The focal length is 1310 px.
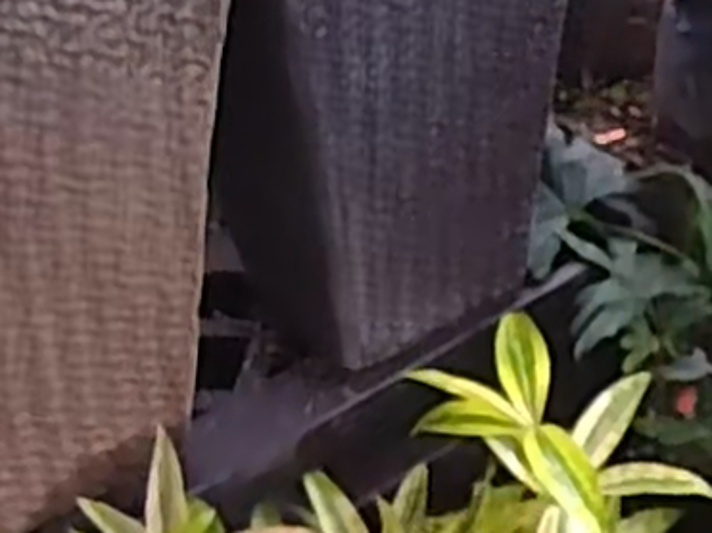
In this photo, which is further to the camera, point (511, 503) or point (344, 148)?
point (511, 503)

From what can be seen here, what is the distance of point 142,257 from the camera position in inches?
28.41

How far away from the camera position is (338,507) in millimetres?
871

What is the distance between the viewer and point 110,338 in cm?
73.9

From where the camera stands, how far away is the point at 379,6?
0.71 metres

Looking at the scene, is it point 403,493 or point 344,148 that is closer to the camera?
point 344,148

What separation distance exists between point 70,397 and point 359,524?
0.23m

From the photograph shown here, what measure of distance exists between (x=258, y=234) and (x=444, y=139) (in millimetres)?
148

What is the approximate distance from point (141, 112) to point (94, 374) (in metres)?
0.16

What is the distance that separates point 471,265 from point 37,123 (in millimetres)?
337

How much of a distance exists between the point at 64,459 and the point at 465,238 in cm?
28.5

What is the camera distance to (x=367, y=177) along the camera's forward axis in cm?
77.9

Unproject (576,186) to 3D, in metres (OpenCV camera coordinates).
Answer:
(0.168, -0.060, 0.982)

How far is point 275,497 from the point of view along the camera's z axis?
89.1cm

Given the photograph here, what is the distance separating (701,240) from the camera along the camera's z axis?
0.93m

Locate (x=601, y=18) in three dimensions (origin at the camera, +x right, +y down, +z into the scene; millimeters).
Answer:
(198, -200, 1040)

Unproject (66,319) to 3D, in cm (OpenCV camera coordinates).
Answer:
(-15.2, 2.8, 71.0)

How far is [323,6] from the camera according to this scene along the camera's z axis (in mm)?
693

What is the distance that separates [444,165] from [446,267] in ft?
0.26

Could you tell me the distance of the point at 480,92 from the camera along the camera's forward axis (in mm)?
796
